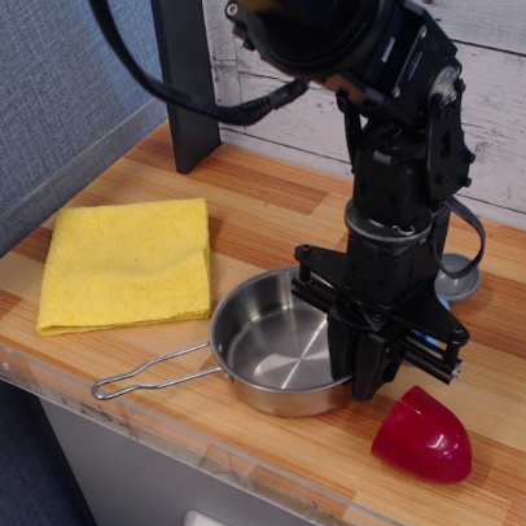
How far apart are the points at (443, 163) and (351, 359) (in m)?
0.128
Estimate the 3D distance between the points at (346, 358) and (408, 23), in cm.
18.2
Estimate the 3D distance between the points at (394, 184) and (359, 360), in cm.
12.2
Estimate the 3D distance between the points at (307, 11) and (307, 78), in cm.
2.9
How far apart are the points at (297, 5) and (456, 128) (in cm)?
12.5
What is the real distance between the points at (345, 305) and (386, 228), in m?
0.063
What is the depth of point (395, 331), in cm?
38.5
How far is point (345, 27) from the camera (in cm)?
23.8
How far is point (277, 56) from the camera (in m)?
0.247
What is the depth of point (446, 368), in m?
0.376
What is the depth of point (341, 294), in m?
0.400
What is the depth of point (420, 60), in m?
0.288
